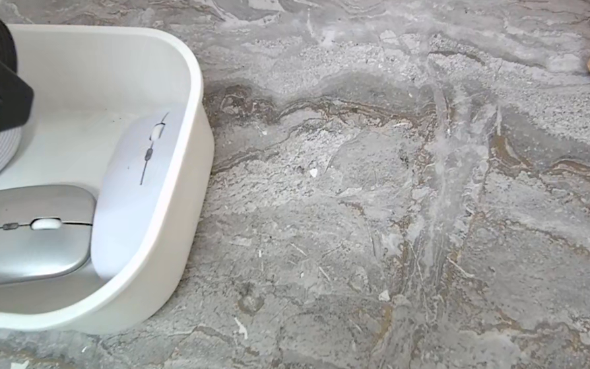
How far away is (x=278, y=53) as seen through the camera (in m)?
0.34

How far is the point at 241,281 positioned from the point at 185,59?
12.3 cm

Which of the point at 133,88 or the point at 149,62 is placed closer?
the point at 149,62

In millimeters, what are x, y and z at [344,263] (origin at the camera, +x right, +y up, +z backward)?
(29, -43, -256)

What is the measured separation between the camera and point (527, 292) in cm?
23.1

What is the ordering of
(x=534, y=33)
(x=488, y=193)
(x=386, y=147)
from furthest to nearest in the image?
(x=534, y=33)
(x=386, y=147)
(x=488, y=193)

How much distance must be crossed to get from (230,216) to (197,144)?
51mm

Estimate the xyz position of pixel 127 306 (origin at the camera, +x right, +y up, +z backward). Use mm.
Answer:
(-78, -54, -218)

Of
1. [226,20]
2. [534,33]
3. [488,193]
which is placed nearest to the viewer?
[488,193]

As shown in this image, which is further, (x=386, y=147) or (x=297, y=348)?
(x=386, y=147)

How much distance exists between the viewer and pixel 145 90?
1.047ft

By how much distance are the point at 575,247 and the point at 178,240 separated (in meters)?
0.22

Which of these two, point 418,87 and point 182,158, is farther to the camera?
point 418,87

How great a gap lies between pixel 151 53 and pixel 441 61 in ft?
0.65

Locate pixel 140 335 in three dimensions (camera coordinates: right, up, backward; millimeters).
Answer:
(-85, -78, -257)

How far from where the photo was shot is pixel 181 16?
14.98 inches

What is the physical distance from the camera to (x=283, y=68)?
0.34 meters

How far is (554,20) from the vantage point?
0.32 m

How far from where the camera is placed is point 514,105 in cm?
28.8

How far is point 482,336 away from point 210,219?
6.72 inches

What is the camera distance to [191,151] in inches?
9.68

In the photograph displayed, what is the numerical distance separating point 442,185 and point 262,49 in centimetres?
17.2

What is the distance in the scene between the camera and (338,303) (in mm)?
246
